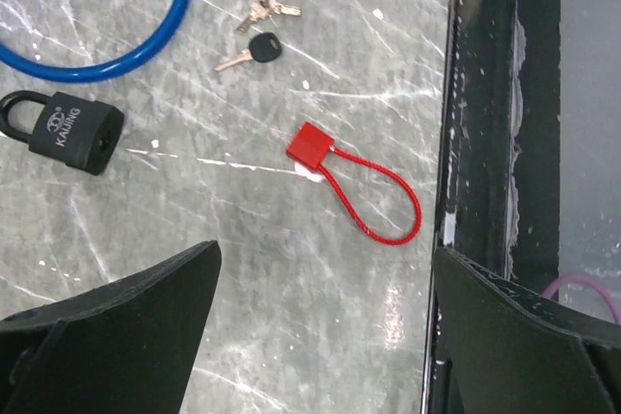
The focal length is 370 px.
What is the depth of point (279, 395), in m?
0.31
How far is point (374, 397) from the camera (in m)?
0.32
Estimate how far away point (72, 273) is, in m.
0.29
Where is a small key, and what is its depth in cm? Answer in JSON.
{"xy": [262, 51], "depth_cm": 33.9}
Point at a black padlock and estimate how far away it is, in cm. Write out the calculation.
Position in the image: (74, 135)
Endpoints: (46, 155), (67, 94)
Size in the image = √((67 - 46)² + (155 - 94)²) = 65 px
True size ≈ 5.1 cm
Distance from the camera = focal length × true size / size in the image = 370 × 5.1 / 65 = 29.0 cm
